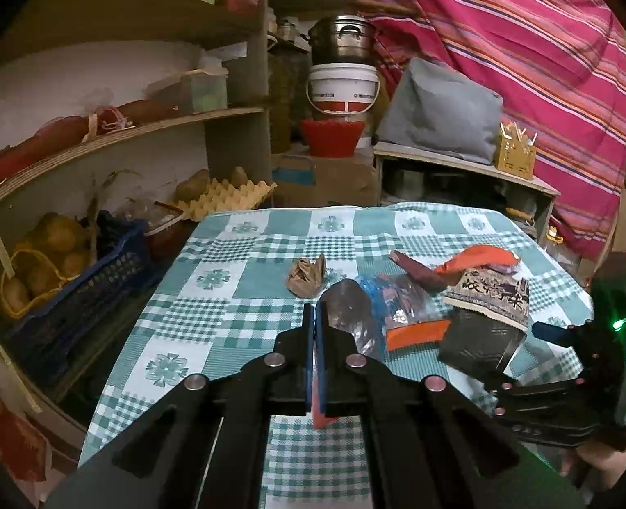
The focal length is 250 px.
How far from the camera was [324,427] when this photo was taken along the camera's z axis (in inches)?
6.67

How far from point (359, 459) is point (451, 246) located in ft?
1.193

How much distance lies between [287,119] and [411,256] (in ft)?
2.648

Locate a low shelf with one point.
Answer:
(466,172)

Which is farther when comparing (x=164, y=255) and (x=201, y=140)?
(x=201, y=140)

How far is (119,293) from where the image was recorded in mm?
356

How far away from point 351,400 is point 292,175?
0.813 meters

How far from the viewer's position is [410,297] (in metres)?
0.254

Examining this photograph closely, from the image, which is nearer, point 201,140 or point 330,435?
point 330,435

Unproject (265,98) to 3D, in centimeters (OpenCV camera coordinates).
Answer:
(-14.6, -48.1, 66.6)

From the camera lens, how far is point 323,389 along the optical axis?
69 mm

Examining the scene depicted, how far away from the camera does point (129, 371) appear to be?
0.194 m

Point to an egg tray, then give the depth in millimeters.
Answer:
[233,195], 737 millimeters

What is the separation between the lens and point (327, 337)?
94mm

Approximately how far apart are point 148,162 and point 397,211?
676 mm

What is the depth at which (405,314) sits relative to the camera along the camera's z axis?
0.770 ft

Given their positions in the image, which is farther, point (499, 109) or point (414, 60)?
point (414, 60)

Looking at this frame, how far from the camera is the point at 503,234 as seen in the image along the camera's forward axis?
423mm

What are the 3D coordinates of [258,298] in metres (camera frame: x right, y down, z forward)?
(-0.067, 0.054, 0.302)
